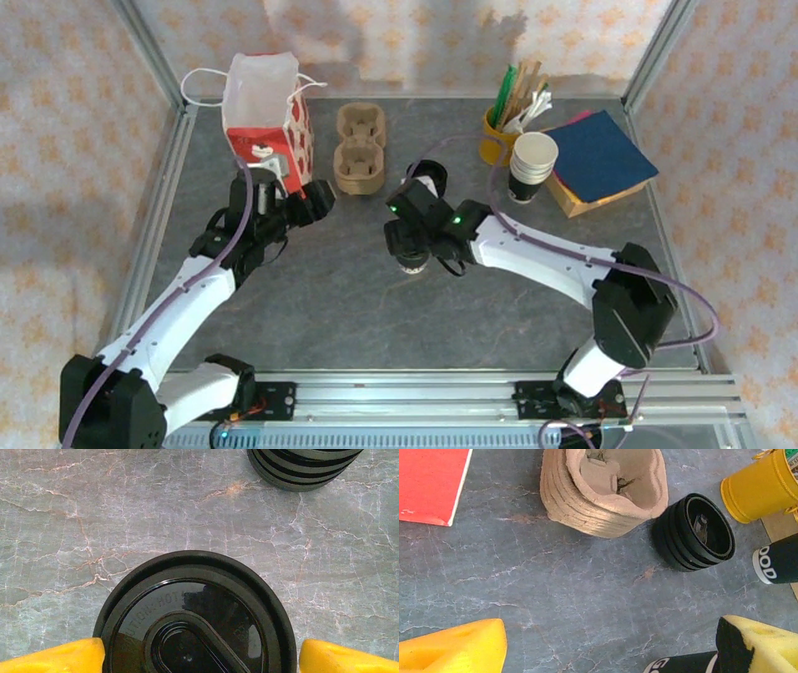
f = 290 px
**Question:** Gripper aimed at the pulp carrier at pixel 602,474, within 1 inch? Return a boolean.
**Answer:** true

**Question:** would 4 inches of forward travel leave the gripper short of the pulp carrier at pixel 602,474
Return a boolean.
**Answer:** true

